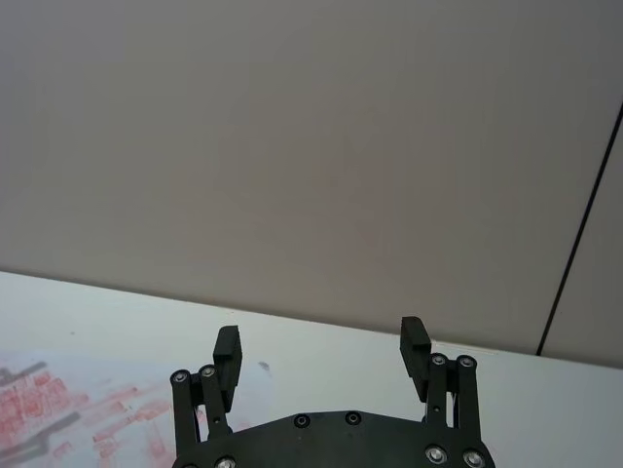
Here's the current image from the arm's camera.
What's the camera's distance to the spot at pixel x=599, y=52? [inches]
11.1 in.
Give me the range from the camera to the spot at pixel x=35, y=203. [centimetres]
Approximately 48.2 cm.
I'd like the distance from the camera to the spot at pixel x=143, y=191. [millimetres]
436 mm or so.
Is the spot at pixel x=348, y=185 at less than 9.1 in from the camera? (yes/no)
no
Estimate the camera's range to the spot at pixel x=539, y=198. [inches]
13.1 in, roughly.
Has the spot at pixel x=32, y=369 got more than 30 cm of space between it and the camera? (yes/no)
yes
